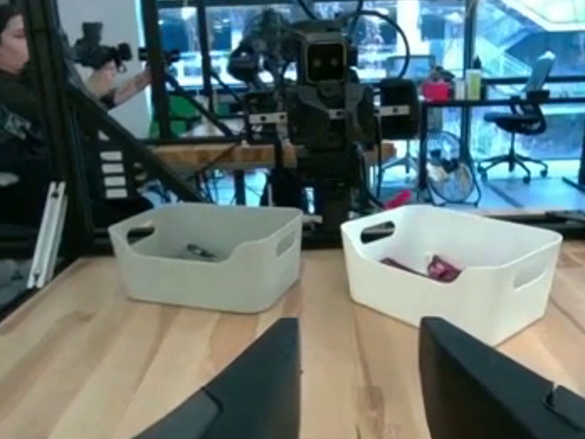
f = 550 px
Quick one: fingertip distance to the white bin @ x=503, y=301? 37.8 cm
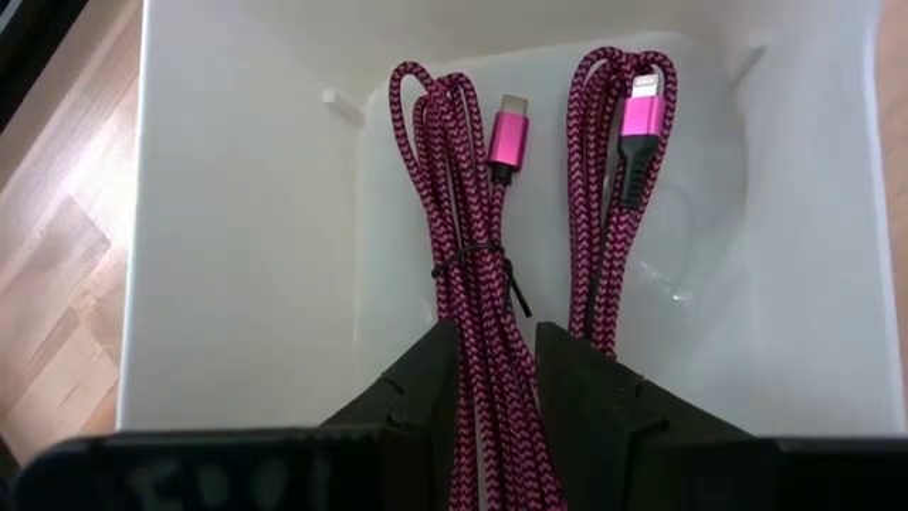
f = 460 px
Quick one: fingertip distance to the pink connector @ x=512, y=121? 6.5 cm
